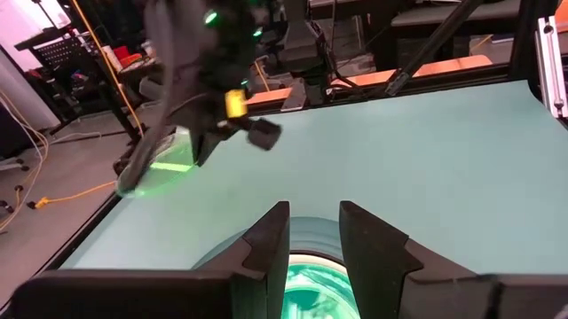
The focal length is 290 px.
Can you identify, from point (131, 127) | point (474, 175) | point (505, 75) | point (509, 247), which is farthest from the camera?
point (131, 127)

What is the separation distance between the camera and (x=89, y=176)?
9.311 feet

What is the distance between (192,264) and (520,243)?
1.230 ft

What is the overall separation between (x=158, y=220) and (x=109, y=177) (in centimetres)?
266.6

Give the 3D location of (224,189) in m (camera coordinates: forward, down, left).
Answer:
(0.494, 0.046, 0.106)

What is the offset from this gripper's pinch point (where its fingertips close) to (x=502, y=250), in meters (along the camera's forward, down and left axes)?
(0.172, 0.068, -0.204)

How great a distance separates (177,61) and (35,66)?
287.5cm

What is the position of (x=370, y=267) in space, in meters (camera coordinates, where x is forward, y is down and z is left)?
(0.075, 0.028, -0.022)

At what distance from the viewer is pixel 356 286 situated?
0.086 m

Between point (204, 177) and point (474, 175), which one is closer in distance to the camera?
point (474, 175)

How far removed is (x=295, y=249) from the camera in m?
0.302

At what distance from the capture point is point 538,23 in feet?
1.391

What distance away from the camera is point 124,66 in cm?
239.0

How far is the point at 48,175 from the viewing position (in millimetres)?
3155

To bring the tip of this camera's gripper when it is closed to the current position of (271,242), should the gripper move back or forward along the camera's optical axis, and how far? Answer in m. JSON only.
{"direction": "back", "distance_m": 0.039}

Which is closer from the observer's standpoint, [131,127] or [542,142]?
[542,142]

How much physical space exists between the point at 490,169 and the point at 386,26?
651mm

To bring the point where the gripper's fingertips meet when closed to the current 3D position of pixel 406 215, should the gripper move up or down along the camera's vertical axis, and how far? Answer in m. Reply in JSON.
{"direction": "down", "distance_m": 0.045}

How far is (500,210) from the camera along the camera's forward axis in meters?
0.315

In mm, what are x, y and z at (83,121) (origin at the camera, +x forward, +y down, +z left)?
(4538, -649, 3234)

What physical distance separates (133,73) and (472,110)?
2.370m

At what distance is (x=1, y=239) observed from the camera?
228.9 cm

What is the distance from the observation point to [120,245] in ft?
1.484

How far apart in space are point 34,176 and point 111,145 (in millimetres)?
910

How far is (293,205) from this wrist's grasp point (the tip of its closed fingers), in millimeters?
308

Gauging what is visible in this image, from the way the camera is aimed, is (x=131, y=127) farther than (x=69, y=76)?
Yes

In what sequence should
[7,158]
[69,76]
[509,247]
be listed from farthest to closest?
[7,158] → [69,76] → [509,247]
